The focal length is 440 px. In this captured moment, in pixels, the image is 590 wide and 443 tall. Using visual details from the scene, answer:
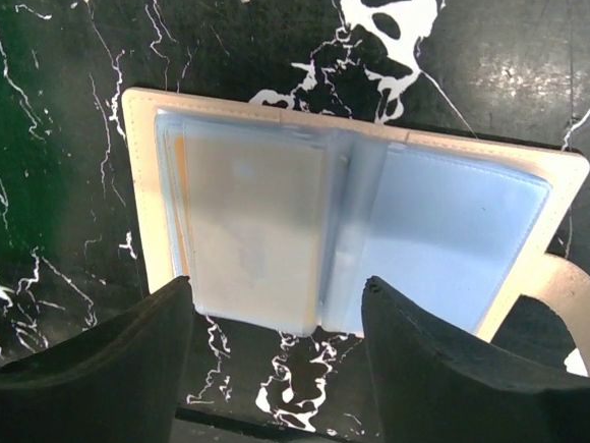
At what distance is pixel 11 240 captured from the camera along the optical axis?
22.1cm

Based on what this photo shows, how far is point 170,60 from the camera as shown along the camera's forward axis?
0.492 ft

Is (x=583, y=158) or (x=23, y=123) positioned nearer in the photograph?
(x=583, y=158)

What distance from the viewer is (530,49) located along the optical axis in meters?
0.129

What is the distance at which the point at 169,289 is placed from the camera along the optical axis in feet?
0.417

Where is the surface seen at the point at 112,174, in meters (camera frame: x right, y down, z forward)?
(-0.077, -0.020, 0.183)

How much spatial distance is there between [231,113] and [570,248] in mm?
133

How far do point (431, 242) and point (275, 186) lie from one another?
0.202 ft

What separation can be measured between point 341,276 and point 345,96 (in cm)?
7.3

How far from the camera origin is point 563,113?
137mm

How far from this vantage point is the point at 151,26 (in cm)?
14.4

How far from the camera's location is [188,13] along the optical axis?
139 millimetres

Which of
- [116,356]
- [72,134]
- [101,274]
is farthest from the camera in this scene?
[101,274]

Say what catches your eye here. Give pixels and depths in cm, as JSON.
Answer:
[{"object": "snap strap", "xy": [577, 307], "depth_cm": 16.0}, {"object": "light blue card", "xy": [460, 235], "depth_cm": 16.1}, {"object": "greyish-tan card", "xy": [251, 220], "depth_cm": 17.4}]

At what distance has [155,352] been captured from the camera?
0.101 metres

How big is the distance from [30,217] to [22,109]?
2.34 inches

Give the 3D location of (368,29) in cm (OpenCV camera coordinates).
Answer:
(2.2, -5.7, 13.3)

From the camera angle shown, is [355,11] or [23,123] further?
[23,123]
